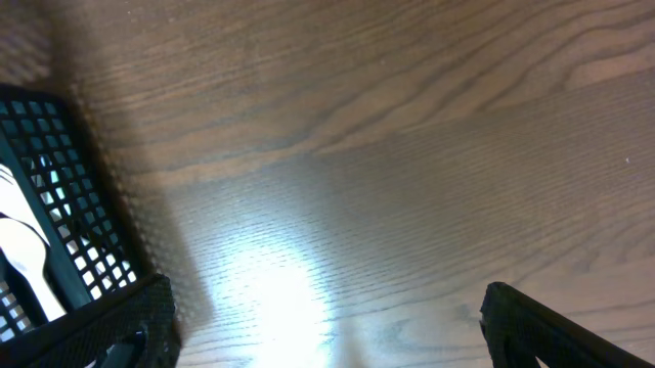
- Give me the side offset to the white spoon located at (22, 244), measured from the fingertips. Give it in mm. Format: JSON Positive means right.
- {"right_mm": -264}
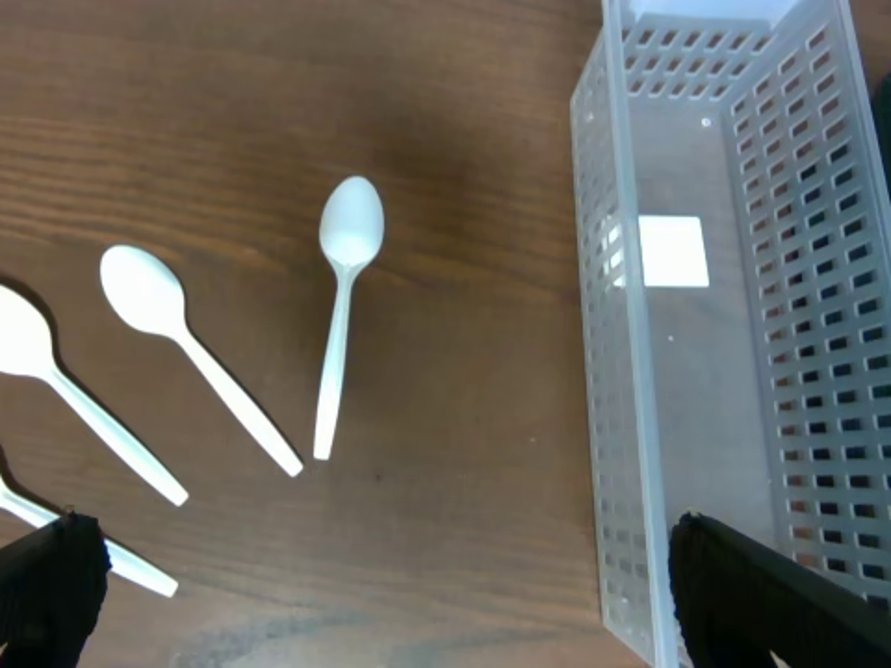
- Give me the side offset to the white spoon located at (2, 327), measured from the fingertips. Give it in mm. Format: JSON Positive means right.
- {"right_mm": -206}
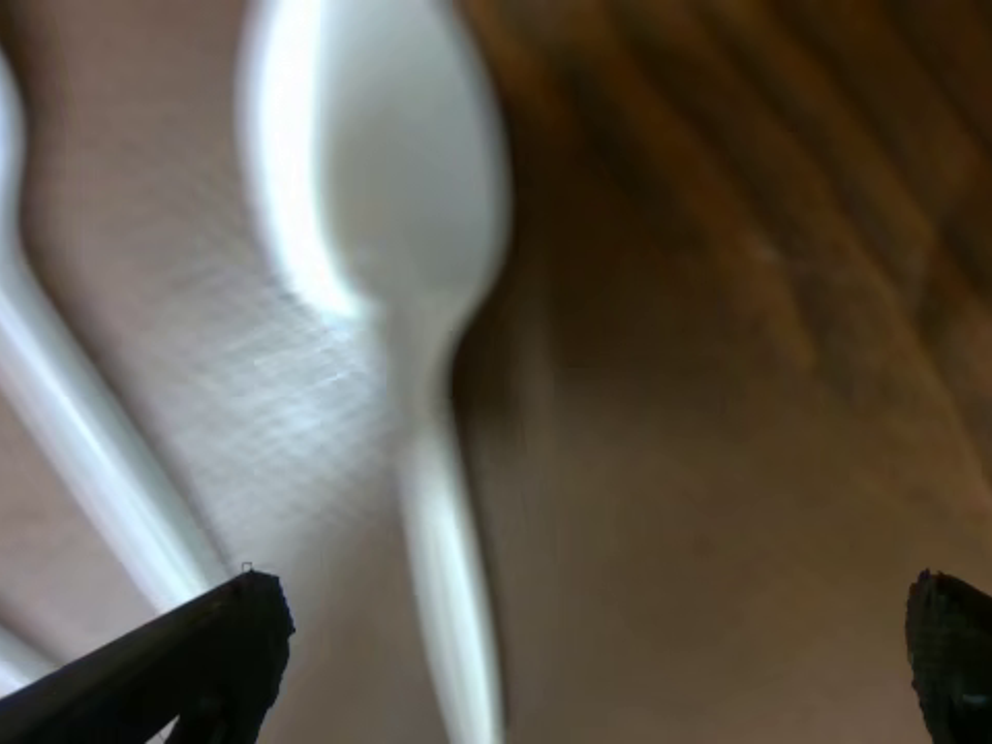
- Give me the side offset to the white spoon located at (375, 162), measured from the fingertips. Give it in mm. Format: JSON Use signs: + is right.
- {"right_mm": -33}
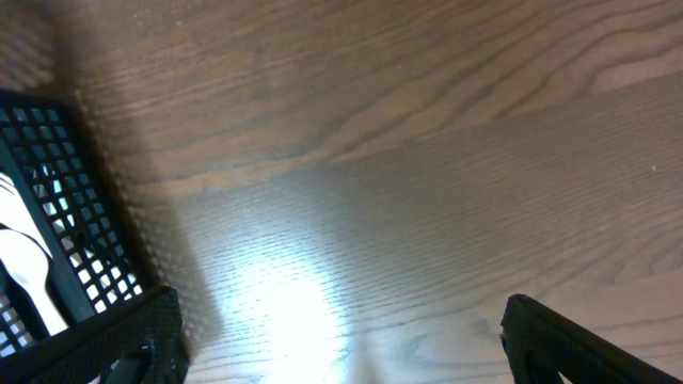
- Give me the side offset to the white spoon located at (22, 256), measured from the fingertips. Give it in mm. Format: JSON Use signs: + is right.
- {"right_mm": -265}
